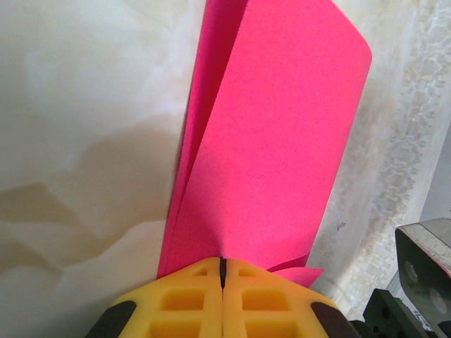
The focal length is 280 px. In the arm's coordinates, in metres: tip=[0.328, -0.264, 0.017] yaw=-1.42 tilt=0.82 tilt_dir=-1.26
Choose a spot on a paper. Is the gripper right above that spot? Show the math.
Paper: at (275, 141)
Spot straight below the gripper: (216, 268)
Error right in the picture ≈ 0.028 m
Error up in the picture ≈ 0.040 m
Picture right, in the arm's axes = (cos(yaw), sin(yaw)) = (cos(-1.42), sin(-1.42)) = (0.150, -0.989)
Picture up, in the arm's axes = (-sin(yaw), cos(yaw)) = (0.989, 0.150)
Move = error right × picture right + error up × picture up = 0.028 × (0.150, -0.989) + 0.040 × (0.989, 0.150) = (0.044, -0.022) m
Goal = tip + move = (0.328, -0.264) + (0.044, -0.022) = (0.372, -0.286) m
Distance to move = √(0.044² + (-0.022)²) = 0.049 m
Lined up (within 0.02 m)? 0.049 ≥ 0.02, so no
